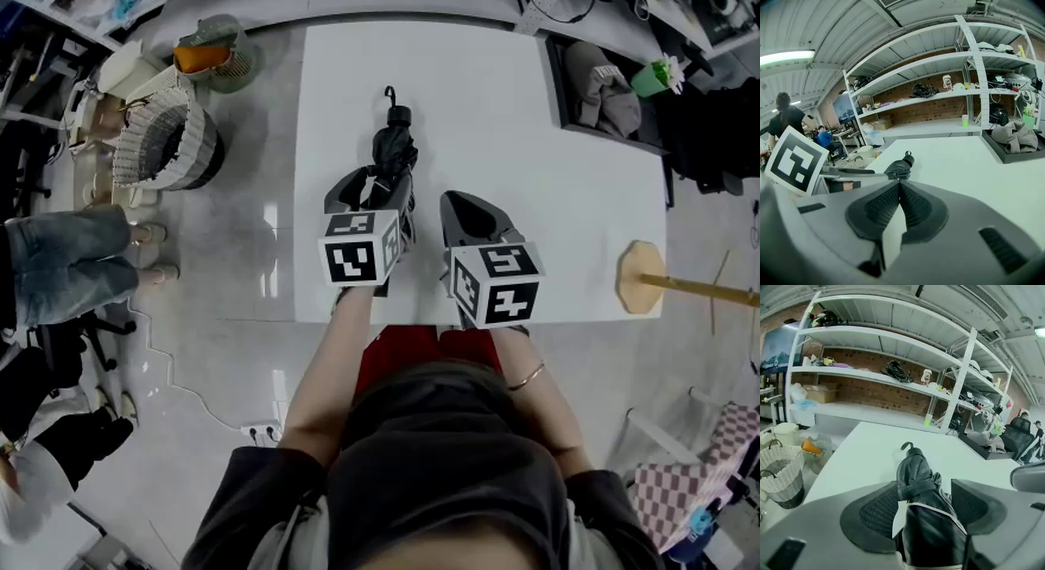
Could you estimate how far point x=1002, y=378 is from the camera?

Roughly 118.5 cm

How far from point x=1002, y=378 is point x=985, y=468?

Roughly 224.3 cm

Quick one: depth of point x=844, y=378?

Roughly 136.8 cm

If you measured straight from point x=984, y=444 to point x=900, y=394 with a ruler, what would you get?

Roughly 141.2 cm

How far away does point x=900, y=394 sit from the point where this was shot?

Roughly 153.9 cm

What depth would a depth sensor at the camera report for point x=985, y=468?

Roughly 23.3 cm

